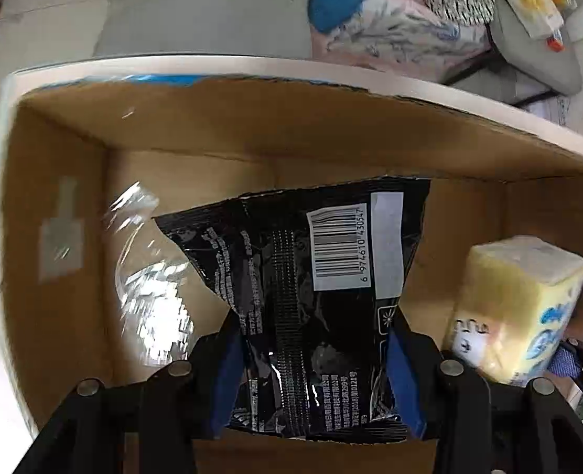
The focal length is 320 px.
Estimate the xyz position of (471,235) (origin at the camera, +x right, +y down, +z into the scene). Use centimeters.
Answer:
(15.1, 0.0, 24.1)

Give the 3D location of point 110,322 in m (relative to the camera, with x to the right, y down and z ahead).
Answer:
(-0.132, 0.063, 0.202)

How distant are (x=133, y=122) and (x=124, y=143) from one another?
4.3 centimetres

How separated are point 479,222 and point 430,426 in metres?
0.226

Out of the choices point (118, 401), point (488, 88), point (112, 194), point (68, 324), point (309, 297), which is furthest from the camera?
point (488, 88)

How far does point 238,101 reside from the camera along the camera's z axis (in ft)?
0.402

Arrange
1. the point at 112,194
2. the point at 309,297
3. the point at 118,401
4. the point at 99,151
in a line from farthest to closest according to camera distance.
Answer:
1. the point at 112,194
2. the point at 99,151
3. the point at 309,297
4. the point at 118,401

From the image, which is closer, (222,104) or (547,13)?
(222,104)

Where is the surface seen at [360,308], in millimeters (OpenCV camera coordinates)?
(22, 23, 98)

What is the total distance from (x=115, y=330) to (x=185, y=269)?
75mm

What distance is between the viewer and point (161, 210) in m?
0.203

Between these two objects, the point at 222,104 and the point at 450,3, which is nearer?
the point at 222,104

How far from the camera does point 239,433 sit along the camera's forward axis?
0.226 meters

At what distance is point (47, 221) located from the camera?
0.428 feet

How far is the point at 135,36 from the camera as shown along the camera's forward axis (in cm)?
43.6

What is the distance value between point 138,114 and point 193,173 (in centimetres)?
7.6

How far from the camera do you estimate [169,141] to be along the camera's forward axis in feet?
0.576

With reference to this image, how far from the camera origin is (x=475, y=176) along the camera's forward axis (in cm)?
22.6

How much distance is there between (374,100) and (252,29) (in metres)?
0.476

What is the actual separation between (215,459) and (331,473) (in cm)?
9.4

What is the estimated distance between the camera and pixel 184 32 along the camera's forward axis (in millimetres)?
449

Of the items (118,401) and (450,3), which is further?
(450,3)

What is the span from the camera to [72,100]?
0.103 metres
